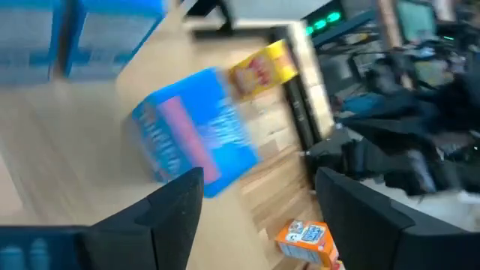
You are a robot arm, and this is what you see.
> Say the move that gets the fingers lined up with the orange box near (304, 239). [millimeters] Number only. Use signs: + is right and up.
(117, -310)
> From the wrist camera view, is the blue box near (189, 124) on the gripper's left side?
yes
> gripper pushed 99 millimeters where it points... still short of the blue box near (189, 124)?
no
> The orange box near (304, 239) — depth in millimeters? Number only.
494
